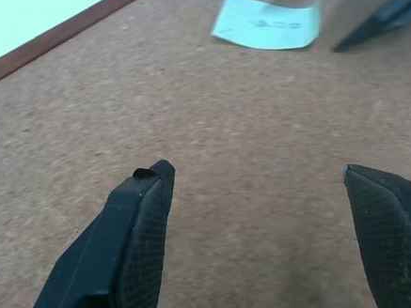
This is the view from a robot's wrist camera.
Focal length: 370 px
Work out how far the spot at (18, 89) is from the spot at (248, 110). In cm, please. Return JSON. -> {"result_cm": 13.4}
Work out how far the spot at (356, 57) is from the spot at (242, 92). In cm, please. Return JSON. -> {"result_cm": 7.3}
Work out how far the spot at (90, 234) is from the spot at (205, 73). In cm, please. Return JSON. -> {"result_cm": 15.6}
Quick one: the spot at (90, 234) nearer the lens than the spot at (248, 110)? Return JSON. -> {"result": true}
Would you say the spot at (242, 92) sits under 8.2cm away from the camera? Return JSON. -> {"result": false}
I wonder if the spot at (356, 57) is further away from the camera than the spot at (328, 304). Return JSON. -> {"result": true}
